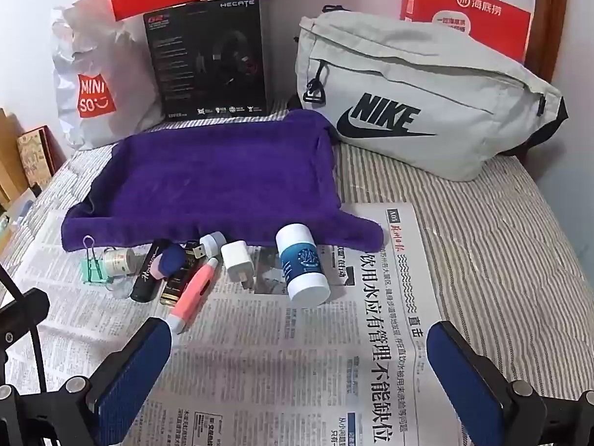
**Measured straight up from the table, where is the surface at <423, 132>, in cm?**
6.4

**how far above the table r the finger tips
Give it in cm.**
12.3

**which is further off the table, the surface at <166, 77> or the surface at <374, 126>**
surface at <166, 77>

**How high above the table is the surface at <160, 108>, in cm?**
3.4

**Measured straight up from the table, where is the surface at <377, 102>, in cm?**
8.8

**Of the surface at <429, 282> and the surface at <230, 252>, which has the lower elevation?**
surface at <429, 282>

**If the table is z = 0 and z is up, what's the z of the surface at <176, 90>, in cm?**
7.2

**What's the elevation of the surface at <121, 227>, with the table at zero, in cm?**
2.7

